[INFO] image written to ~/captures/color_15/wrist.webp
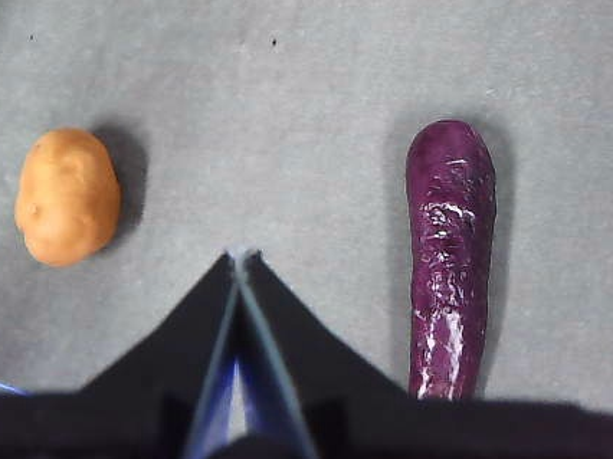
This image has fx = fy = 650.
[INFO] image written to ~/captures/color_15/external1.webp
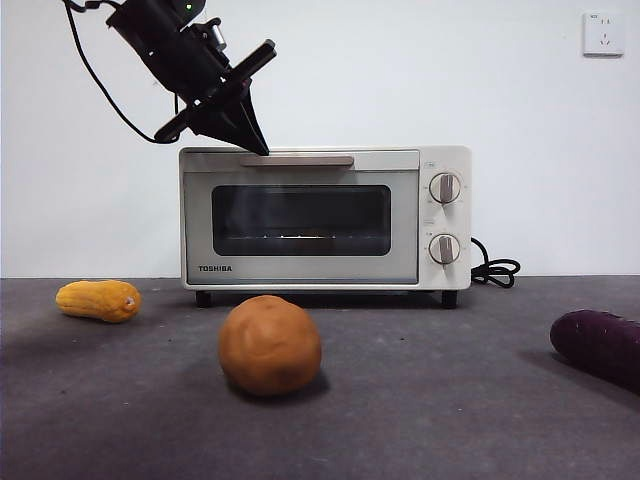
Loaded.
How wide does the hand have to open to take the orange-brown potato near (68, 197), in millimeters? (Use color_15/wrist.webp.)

~66 mm

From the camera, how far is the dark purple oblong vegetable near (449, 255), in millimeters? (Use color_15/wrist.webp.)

~310 mm

